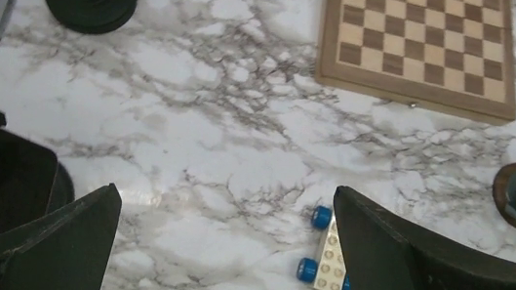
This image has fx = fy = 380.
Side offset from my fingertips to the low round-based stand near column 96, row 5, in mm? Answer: left: 176mm
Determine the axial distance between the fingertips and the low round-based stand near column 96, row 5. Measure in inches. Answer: 14.0in
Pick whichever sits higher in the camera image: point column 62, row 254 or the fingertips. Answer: the fingertips
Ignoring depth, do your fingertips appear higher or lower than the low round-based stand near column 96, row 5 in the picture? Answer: lower
